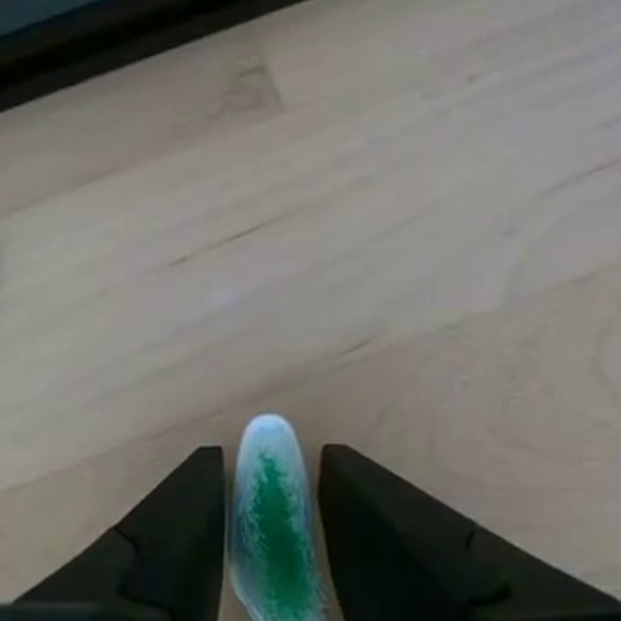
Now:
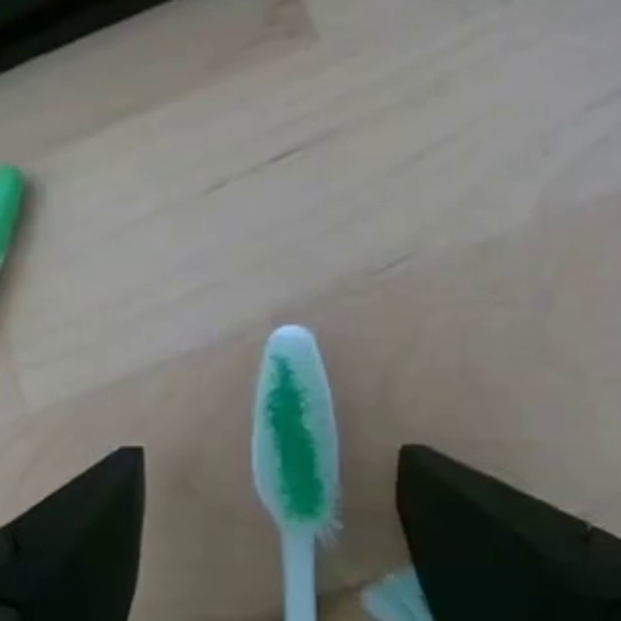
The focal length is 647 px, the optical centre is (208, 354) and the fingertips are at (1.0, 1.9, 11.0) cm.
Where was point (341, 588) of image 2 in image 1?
out of view
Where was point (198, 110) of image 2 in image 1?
[160, 179]
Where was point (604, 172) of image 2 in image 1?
[563, 255]
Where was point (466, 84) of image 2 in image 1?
[433, 162]
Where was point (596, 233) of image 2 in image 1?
[554, 318]
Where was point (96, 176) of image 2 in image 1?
[53, 246]
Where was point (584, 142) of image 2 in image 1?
[545, 225]
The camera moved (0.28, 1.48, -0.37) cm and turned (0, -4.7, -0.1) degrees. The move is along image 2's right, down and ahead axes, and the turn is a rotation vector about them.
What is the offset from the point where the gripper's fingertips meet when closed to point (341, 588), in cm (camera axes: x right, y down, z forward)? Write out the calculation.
In image 1: out of view, so can't triangulate
Estimated depth ≈ 11.3 cm
Right of the camera = (x - centre x) · depth / focal length = (341 - 208) · 11.3 / 647 = 2.3 cm
Down from the camera = (y - centre y) · depth / focal length = (588 - 354) · 11.3 / 647 = 4.1 cm
Offset = (right, down, depth) - fingertips = (2.3, 4.1, 11.3) - (1.0, 1.9, 11.0) = (1.3, 2.2, 0.3) cm
Between the fingers? no
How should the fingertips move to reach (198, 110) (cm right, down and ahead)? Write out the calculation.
In image 1: (160, 179)
Lens distortion: small
Corrected for the turn = (160, 179) rotated by (0, 4.7, 0.1) degrees = (213, 179)
Shift in y = 179 - 110 = 69 px
Pixels from centre = 179 - 354 = -175 px
Depth = (focal length · move down - pixels from centre · move ahead) / shift = (647 · 1.48 - (-175) · (-0.37)) / 69 = (957.56 - 64.75) / 69 = 892.81 / 69 = 12.9 cm
Right of the camera = (x - centre x) · depth / focal length = (198 - 208) · 12.9 / 647 = -0.2 cm
Down from the camera = (y - centre y) · depth / focal length = (110 - 354) · 12.9 / 647 = -4.9 cm
Offset = (right, down, depth) - fingertips = (-0.2, -4.9, 12.9) - (1.0, 1.9, 11.0) = (-1.2, -6.8, 1.9) cm
Between the fingers? no
